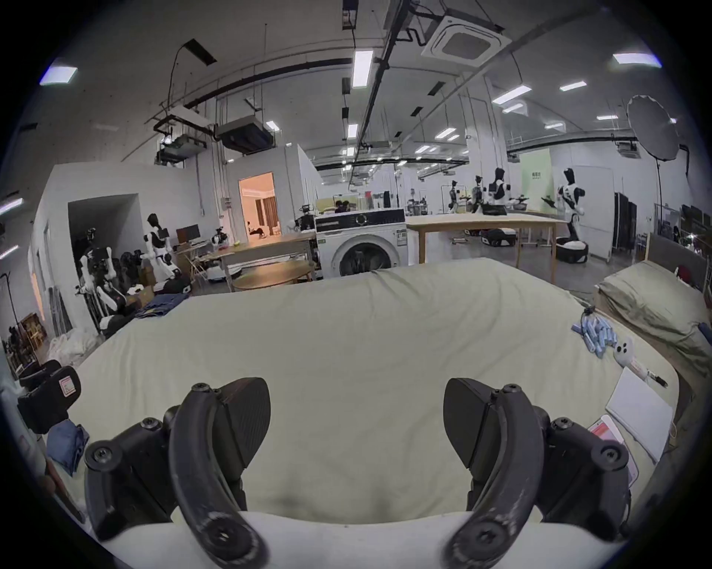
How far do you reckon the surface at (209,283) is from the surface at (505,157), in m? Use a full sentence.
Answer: The direct distance between the surface at (209,283) and the surface at (505,157) works out to 8.41 m.
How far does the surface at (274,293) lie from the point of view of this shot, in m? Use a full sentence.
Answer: From the lens, the surface at (274,293) is about 0.88 m away.
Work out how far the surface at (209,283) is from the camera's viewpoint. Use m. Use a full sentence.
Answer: The surface at (209,283) sits 3.45 m from the camera.
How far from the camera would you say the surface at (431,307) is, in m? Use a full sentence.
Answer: The surface at (431,307) lies at roughly 0.58 m from the camera.
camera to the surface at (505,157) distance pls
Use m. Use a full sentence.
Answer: From the viewpoint of this photo, the surface at (505,157) is 4.60 m away.
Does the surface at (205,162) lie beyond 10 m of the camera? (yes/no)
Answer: No.
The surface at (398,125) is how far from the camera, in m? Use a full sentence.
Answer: The distance between the lens and the surface at (398,125) is 6.97 m.
